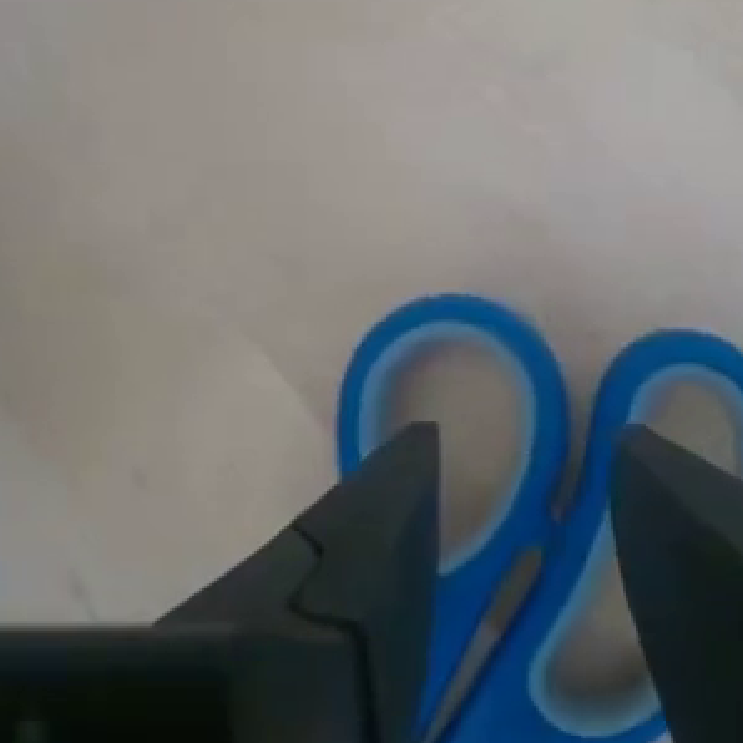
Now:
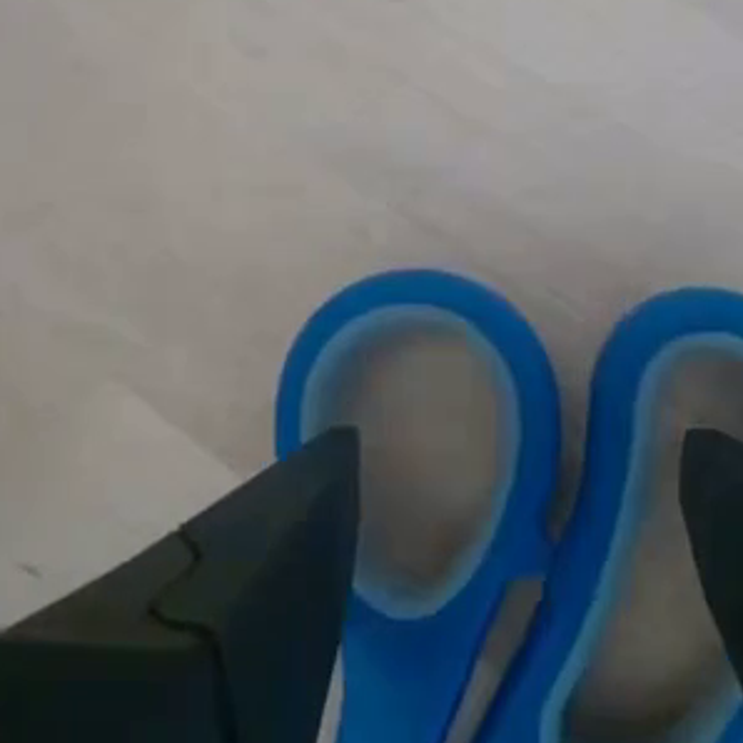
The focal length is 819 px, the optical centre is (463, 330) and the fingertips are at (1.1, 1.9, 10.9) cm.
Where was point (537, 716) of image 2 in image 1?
[526, 670]
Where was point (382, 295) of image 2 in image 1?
[439, 312]
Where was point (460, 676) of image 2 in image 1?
[466, 633]
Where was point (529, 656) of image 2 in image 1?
[524, 619]
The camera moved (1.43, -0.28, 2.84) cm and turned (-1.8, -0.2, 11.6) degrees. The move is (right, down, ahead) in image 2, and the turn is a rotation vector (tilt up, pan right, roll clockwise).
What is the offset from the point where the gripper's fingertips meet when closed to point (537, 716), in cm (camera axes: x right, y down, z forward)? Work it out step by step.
Same point in image 1: (526, 670)
Lens distortion: small
Without the rotation = (526, 670) rotated by (1.8, 0.2, -11.6) degrees = (592, 621)
Parallax in y = 621 - 716 = -95 px
Pixels from centre = 621 - 330 = 291 px
Depth = (focal length · move down - pixels from centre · move ahead) / parallax = (819 · (-0.28) - 291 · 2.84) / (-95) = (-229.32 - 826.44) / (-95) = -1055.76 / (-95) = 11.1 cm
Right of the camera = (x - centre x) · depth / focal length = (537 - 463) · 11.1 / 819 = 1.0 cm
Down from the camera = (y - centre y) · depth / focal length = (716 - 330) · 11.1 / 819 = 5.2 cm
Offset = (right, down, depth) - fingertips = (1.0, 5.2, 11.1) - (1.1, 1.9, 10.9) = (-0.1, 3.3, 0.2) cm
Between the fingers? no
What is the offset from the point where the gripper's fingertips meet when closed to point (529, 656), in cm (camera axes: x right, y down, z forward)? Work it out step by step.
Same point in image 1: (524, 619)
Lens distortion: small
Without the rotation = (524, 619) rotated by (1.8, 0.2, -11.6) degrees = (580, 572)
Parallax in y = 572 - 656 = -84 px
Pixels from centre = 572 - 330 = 242 px
Depth = (focal length · move down - pixels from centre · move ahead) / parallax = (819 · (-0.28) - 242 · 2.84) / (-84) = (-229.32 - 687.28) / (-84) = -916.6 / (-84) = 10.9 cm
Right of the camera = (x - centre x) · depth / focal length = (529 - 463) · 10.9 / 819 = 0.9 cm
Down from the camera = (y - centre y) · depth / focal length = (656 - 330) · 10.9 / 819 = 4.3 cm
Offset = (right, down, depth) - fingertips = (0.9, 4.3, 10.9) - (1.1, 1.9, 10.9) = (-0.2, 2.4, 0.0) cm
Between the fingers? no
